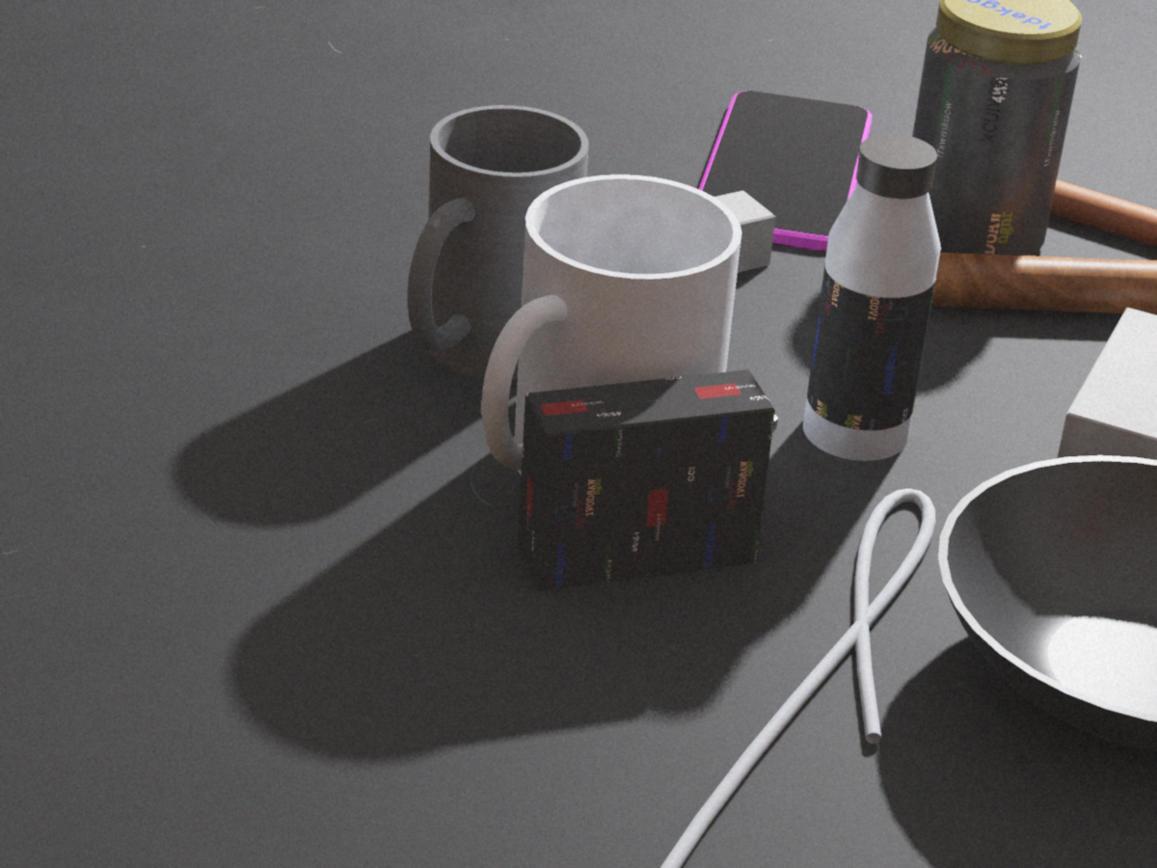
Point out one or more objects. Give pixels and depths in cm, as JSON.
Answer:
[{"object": "phone", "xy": [790, 161], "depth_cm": 113.6}, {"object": "mug", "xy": [483, 225], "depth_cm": 92.4}]

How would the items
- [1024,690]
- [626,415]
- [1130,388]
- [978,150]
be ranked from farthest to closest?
[978,150] > [1130,388] > [626,415] > [1024,690]

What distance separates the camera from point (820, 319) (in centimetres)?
91.3

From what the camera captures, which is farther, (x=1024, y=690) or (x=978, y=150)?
(x=978, y=150)

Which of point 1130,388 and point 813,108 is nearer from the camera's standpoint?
point 1130,388

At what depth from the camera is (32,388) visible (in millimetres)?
937

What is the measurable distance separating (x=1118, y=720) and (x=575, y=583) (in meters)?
0.211

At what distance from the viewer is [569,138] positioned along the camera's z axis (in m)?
0.955

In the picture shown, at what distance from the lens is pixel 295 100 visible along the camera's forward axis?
1.180 meters

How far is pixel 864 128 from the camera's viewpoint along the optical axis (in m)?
1.173

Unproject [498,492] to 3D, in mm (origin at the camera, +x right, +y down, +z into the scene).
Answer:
(-32, 23, 895)

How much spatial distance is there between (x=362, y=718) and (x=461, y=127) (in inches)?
11.49

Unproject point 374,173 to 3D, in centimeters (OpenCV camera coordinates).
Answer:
(-10.1, -12.9, 111.7)

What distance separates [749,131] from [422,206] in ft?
0.606

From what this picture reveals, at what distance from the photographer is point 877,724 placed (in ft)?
2.571

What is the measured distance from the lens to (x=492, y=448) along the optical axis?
2.792 feet

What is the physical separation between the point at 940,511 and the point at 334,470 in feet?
0.799

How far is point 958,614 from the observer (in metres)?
0.781
